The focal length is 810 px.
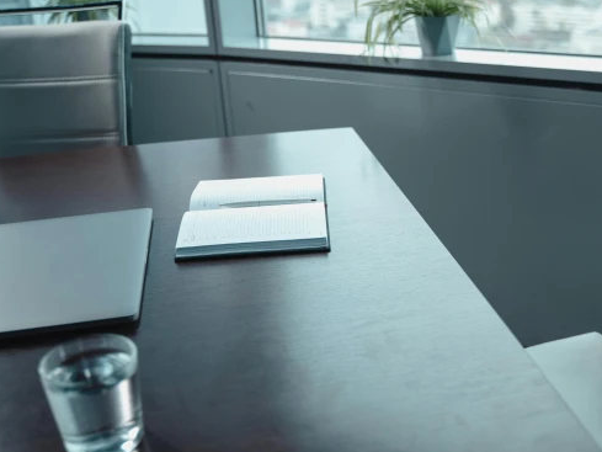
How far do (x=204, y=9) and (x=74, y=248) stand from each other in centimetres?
163

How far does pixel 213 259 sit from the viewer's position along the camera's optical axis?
1.10 meters

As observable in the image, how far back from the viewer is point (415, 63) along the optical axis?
2160 millimetres

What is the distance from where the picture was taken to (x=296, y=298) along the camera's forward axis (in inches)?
37.7

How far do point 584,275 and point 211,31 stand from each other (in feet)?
4.54

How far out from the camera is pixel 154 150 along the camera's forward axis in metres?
1.65

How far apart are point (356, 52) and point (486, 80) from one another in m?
0.44

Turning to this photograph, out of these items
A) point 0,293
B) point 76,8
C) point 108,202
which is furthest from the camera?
point 76,8

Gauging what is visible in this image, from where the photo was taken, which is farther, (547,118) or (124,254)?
(547,118)

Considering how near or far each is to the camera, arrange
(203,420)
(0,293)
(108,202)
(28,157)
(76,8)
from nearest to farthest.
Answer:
(203,420) < (0,293) < (108,202) < (28,157) < (76,8)

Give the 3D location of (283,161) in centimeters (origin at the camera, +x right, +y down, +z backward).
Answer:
(-3, -12, -151)

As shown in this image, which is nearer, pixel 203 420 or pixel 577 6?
pixel 203 420

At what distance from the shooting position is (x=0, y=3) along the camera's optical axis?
3.21 metres

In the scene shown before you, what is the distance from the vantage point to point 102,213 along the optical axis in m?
1.27

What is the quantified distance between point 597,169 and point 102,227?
4.01ft

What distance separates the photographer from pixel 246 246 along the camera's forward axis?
1.10m

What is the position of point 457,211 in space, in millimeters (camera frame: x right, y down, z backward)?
(431, -41, -2212)

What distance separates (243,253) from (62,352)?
0.38 metres

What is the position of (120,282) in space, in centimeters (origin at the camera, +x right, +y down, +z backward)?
(-22, 7, -101)

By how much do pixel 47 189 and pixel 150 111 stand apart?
54.8 inches

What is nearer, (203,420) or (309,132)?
(203,420)

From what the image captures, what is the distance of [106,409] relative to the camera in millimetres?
691

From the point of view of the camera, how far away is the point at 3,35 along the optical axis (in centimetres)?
193
